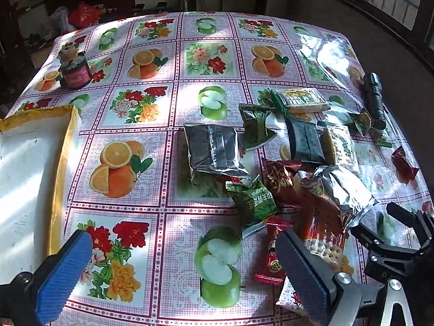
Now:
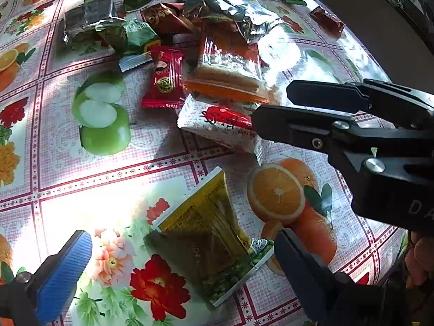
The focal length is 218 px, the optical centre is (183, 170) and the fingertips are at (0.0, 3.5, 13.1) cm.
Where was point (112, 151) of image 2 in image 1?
[223, 305]
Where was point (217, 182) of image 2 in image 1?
out of view
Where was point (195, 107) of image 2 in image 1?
[289, 287]
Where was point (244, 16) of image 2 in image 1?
[348, 206]
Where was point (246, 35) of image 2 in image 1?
[344, 223]
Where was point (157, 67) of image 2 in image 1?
[271, 246]
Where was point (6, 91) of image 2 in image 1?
[121, 201]
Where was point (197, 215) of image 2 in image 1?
out of view
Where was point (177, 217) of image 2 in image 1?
out of view
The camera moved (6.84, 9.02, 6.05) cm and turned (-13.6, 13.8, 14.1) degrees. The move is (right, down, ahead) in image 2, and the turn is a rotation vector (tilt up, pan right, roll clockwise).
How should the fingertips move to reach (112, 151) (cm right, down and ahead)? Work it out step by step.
Match in image 1: (223, 305)
Lens distortion: too large to triangulate
Depth by eye ≈ 15.0 cm
Right of the camera ≈ -5.1 cm
Down from the camera ≈ -1.4 cm
From the fingertips = (right, down, depth) − fingertips = (-5.1, -1.4, 15.0) − (0.0, 3.5, 13.1) = (-5.1, -4.9, 1.9) cm
Between the fingers? no
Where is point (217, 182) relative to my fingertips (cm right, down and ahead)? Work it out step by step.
Match in image 1: out of view, so can't triangulate
Depth by eye ≈ 12.4 cm
Right of the camera = (x − centre x) × depth ÷ focal length = (217 − 183) × 12.4 ÷ 218 = 1.9 cm
Down from the camera = (y − centre y) × depth ÷ focal length = (182 − 170) × 12.4 ÷ 218 = 0.7 cm
From the fingertips = (right, down, depth) − fingertips = (1.9, 0.7, 12.4) − (0.0, 3.5, 13.1) = (1.9, -2.8, -0.7) cm
Between the fingers? no
